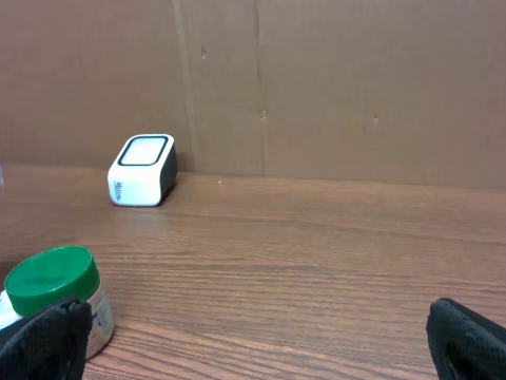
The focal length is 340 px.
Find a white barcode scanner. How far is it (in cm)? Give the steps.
Location: (143, 170)
Opposite edges: (110, 169), (176, 169)
Apparent size = 176 - 110 = 66 px
Physical size ≈ 10.9 cm
Distance from the camera = focal length * physical size / apparent size = 340 * 10.9 / 66 = 56.2 cm
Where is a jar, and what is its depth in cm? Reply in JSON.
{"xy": [56, 274], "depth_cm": 27.8}
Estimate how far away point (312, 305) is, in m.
0.35
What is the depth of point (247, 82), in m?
0.60
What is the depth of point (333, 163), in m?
0.62
